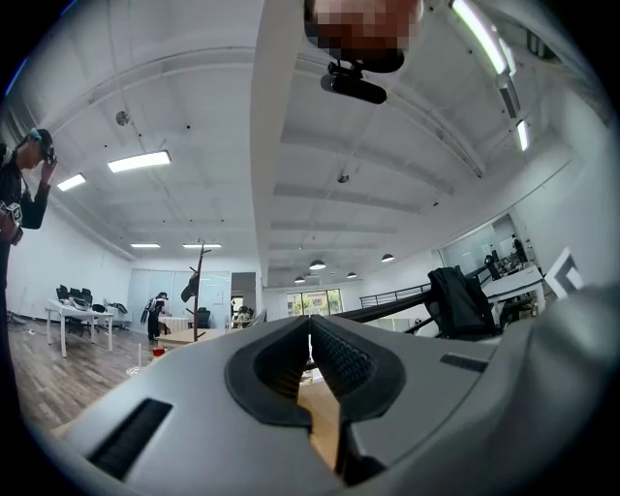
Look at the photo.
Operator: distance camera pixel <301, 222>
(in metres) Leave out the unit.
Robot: 4.5
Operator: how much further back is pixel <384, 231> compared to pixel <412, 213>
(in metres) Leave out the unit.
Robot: 1.0
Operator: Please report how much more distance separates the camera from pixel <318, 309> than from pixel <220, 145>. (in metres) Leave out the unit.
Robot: 4.7
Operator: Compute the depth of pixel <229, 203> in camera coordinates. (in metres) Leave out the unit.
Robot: 3.3
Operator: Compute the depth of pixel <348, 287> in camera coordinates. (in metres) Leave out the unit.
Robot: 7.4
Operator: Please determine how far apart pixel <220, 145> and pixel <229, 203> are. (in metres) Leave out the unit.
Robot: 1.6
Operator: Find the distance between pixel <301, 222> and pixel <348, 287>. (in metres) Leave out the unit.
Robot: 4.7
